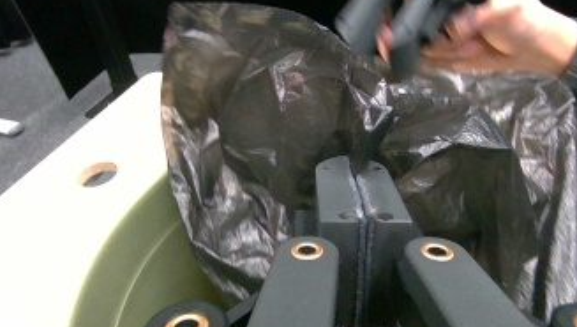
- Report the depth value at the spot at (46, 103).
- Maybe 185.7 cm.
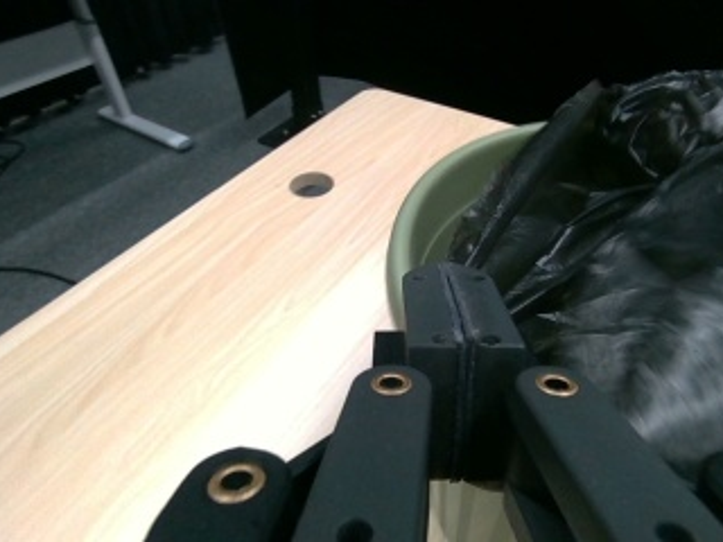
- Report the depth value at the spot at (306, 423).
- Maybe 35.2 cm.
